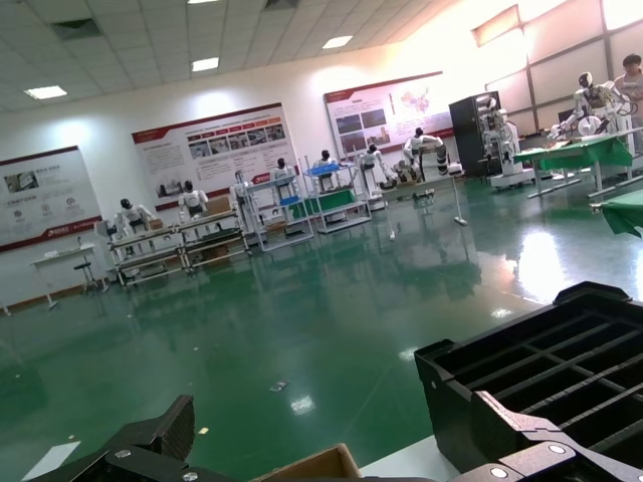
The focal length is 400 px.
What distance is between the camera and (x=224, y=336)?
3363mm

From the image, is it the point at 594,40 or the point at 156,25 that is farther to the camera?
the point at 594,40

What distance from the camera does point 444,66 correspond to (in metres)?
7.956

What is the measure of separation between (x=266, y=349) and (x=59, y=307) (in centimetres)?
489.2

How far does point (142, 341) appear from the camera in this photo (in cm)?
372.6

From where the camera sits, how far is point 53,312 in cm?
589.7

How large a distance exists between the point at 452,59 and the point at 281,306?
6731 millimetres

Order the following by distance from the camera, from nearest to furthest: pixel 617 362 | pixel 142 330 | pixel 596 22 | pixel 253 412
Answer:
pixel 617 362 < pixel 253 412 < pixel 142 330 < pixel 596 22

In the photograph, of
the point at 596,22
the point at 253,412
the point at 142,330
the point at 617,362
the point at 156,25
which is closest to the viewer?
the point at 617,362

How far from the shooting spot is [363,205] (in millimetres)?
7096

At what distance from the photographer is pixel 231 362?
9.305ft

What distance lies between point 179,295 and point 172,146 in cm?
321.7

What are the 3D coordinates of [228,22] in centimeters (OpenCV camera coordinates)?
(-127.8, -307.0, 553.7)

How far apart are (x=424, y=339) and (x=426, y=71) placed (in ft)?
22.929

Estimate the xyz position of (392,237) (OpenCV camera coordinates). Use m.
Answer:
(0.988, -0.024, 5.317)

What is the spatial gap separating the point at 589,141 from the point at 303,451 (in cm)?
521.8

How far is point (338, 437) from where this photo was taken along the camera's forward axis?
5.748 feet

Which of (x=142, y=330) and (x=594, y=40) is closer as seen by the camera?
(x=142, y=330)

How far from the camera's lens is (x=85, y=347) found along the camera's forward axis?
3.969 meters

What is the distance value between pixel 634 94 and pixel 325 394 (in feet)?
17.999

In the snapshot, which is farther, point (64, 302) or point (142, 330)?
point (64, 302)

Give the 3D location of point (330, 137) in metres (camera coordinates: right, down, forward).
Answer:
(0.218, -1.992, 7.688)

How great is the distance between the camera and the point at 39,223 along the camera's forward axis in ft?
21.098
